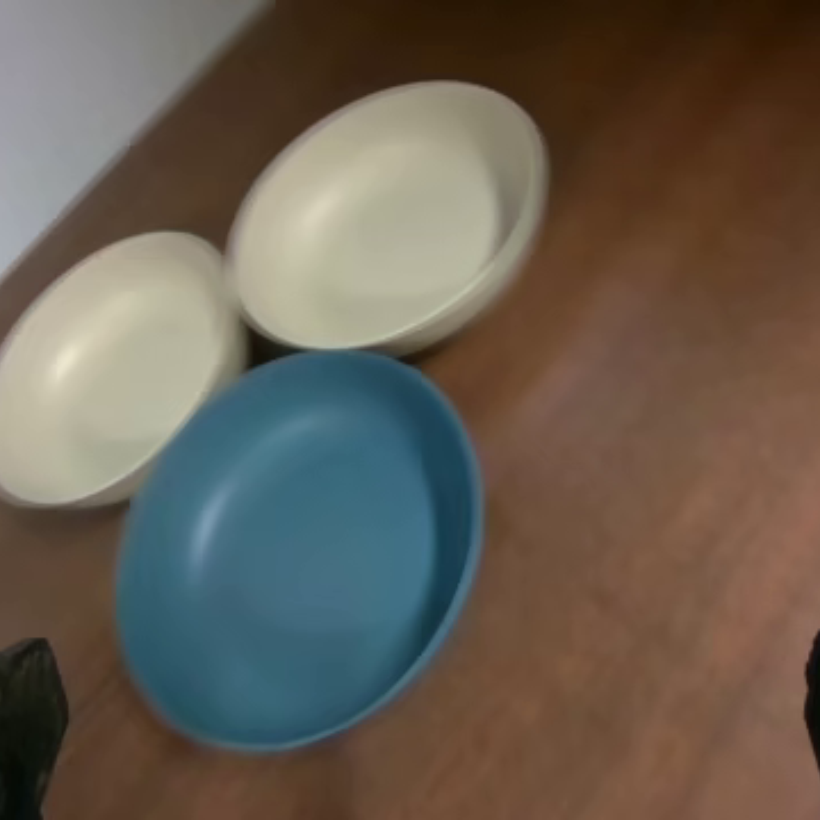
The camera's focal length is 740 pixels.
The white bowl at (388, 219) is at a depth of 49.5 centimeters.
Relative to the end effector, the blue bowl at (301, 536) falls on the left.
For alignment with the white bowl at (388, 219), the direction of travel is left.
